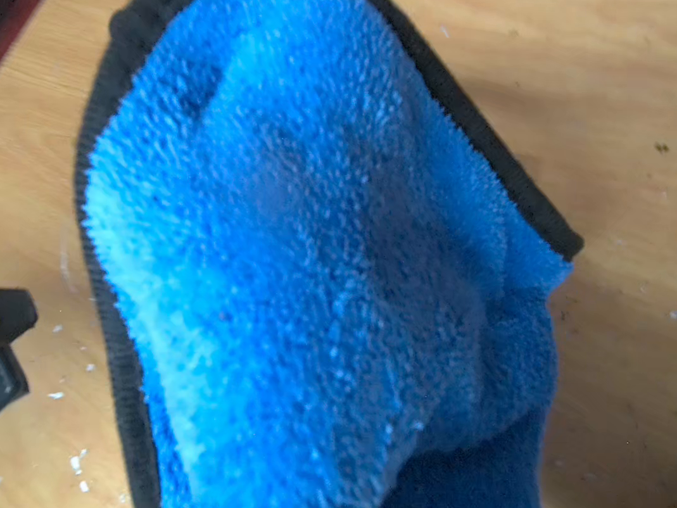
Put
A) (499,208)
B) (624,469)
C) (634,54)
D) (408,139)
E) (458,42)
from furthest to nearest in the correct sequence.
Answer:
(458,42), (634,54), (624,469), (499,208), (408,139)

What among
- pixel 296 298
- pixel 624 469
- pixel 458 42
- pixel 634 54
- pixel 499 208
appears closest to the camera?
pixel 296 298

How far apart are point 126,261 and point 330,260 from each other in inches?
1.44

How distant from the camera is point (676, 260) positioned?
216 millimetres

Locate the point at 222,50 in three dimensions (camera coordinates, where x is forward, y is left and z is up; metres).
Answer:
(0.085, 0.024, 0.038)

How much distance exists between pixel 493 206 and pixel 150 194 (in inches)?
3.54

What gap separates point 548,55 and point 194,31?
246 mm

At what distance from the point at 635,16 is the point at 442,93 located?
217mm

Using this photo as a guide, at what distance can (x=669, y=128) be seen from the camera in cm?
24.1

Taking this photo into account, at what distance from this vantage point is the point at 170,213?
0.233 feet

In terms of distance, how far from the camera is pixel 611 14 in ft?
0.90

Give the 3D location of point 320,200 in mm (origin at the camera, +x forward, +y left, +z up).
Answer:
(76, 4, 9)

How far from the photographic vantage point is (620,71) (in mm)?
259

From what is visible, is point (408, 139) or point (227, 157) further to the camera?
point (408, 139)

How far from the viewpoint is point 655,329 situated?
0.21 metres

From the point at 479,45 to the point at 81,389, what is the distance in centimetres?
32.4

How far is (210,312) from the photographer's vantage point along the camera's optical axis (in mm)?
67

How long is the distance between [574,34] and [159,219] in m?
0.28

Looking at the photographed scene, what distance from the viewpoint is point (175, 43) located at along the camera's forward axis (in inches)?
3.23

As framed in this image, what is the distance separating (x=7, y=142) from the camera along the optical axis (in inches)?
14.87

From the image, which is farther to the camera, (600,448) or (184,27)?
(600,448)

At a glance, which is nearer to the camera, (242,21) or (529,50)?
(242,21)

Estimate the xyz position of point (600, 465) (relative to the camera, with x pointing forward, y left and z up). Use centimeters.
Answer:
(19.0, -10.3, -8.1)
